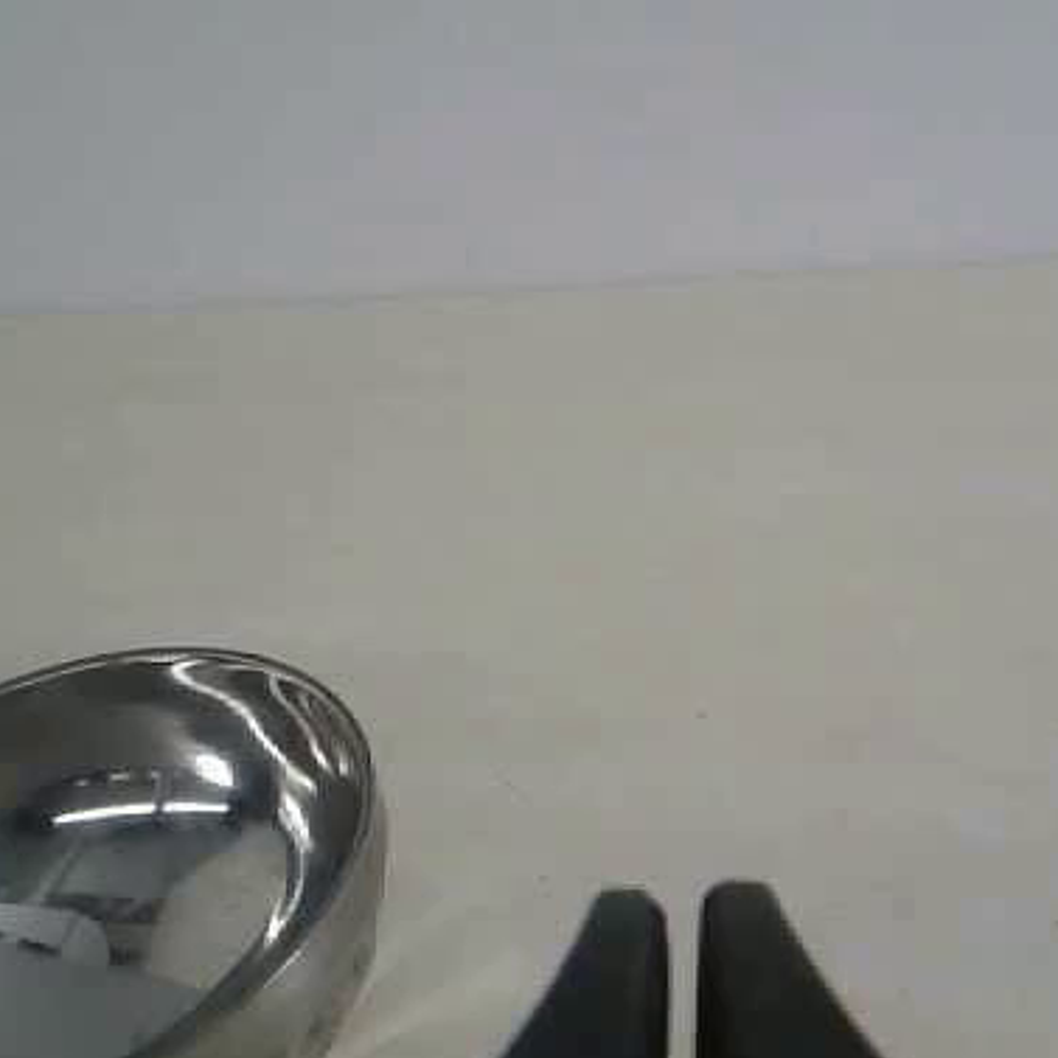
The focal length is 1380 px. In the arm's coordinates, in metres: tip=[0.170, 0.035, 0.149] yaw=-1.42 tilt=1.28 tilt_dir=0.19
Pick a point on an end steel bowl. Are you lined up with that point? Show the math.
End steel bowl: pixel (71, 913)
Where the gripper would land if lowered straight down: below the image
Gap right in the image ≈ -0.169 m
Gap up in the image ≈ 0.159 m
Image right, in the arm's axes = (cos(yaw), sin(yaw)) = (cos(-1.42), sin(-1.42)) = (0.150, -0.989)
Image up, in the arm's axes = (-sin(yaw), cos(yaw)) = (0.989, 0.150)
Move = gap right * image right + gap up * image up = -0.169 * (0.150, -0.989) + 0.159 * (0.989, 0.150) = (0.132, 0.191) m
Goal = tip + move = (0.170, 0.035) + (0.132, 0.191) = (0.302, 0.226) m
Distance to move = sqrt(0.132^2 + 0.191^2) = 0.232 m
Lined up (within 0.02 m)? 0.232 >= 0.02, so no
